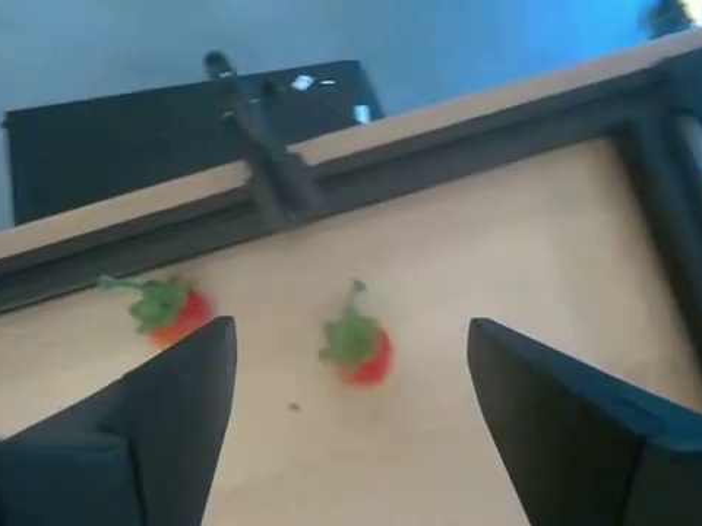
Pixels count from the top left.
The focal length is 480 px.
Where does the black frame rail at (291, 192) sit, left or right, with respect to the gripper?
left
How far in front of the tool tip does the black frame rail at (291, 192) sit along the gripper's pointing direction, ignoring sideways offset?
9.1 centimeters
Point the gripper at the black frame rail at (291, 192): going by the camera picture, up or down?
up
